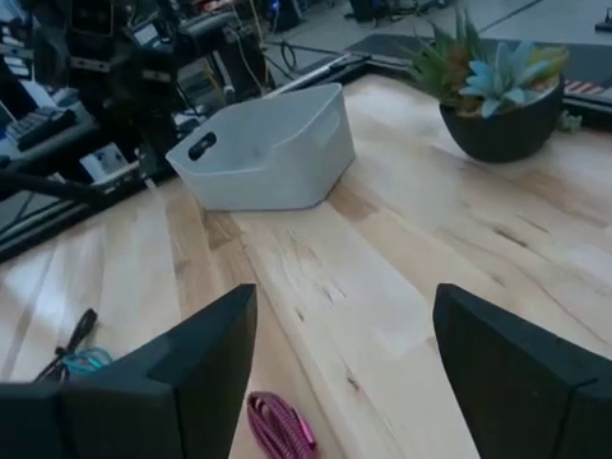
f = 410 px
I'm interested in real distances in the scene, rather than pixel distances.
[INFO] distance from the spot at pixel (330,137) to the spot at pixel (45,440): 41.1cm.
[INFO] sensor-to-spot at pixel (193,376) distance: 6.3cm.
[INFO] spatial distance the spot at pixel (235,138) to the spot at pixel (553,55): 37.1cm.
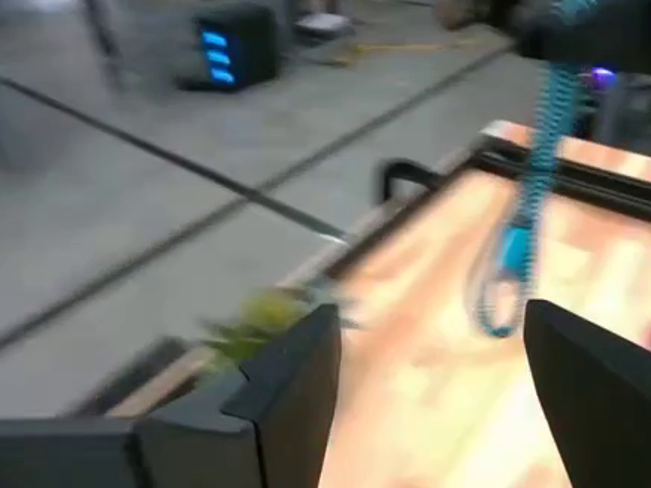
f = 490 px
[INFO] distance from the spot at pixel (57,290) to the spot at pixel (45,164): 114.5cm.
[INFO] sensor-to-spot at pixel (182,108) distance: 325.2cm.
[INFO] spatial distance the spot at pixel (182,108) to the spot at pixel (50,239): 137.3cm.
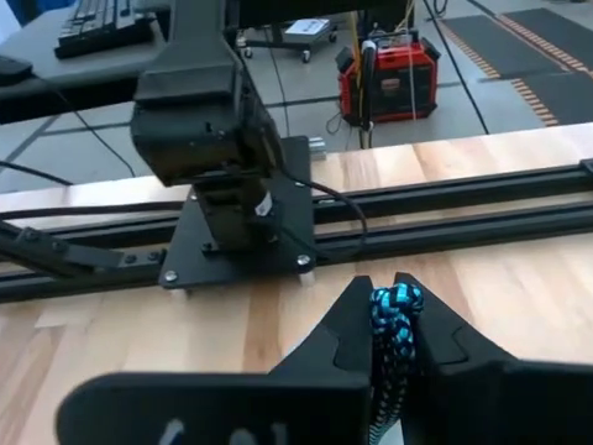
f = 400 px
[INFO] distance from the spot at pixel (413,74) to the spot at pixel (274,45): 147.7cm.
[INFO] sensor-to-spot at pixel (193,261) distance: 33.4cm.
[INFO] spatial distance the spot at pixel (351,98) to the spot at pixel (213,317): 193.9cm.
